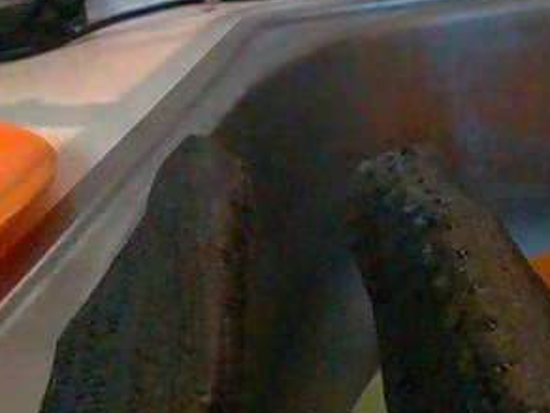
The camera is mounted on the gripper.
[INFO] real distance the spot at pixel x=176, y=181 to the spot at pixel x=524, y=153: 39.4 centimetres.
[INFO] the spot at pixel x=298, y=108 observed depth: 41.2 centimetres.
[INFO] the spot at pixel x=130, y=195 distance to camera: 28.3 centimetres.
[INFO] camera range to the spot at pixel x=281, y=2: 51.0 centimetres.
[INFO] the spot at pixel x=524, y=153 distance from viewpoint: 44.8 centimetres.
